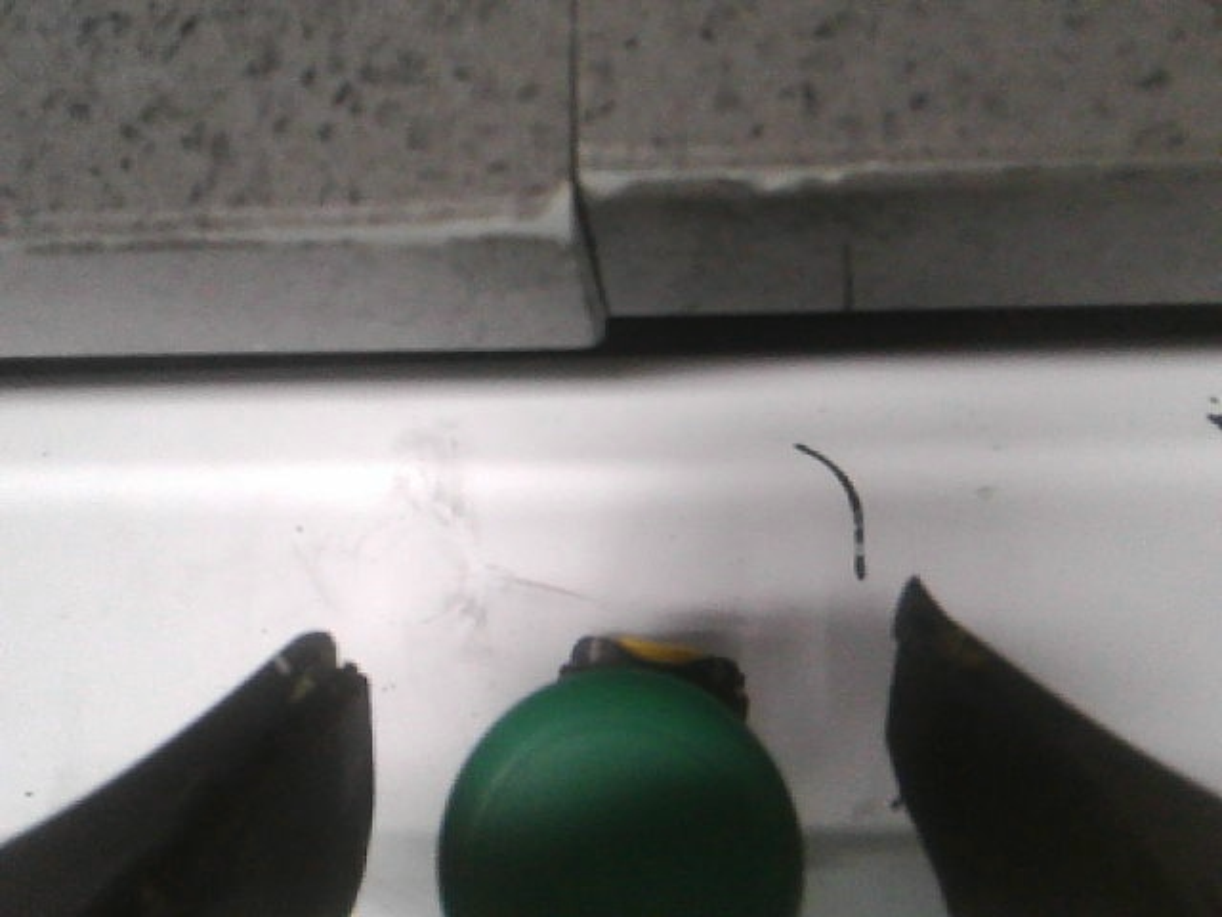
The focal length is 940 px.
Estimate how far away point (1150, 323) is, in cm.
18.4
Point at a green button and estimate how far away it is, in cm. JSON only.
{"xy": [621, 814], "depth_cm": 9.9}
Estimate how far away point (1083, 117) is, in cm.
9.3
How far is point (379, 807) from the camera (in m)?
0.176
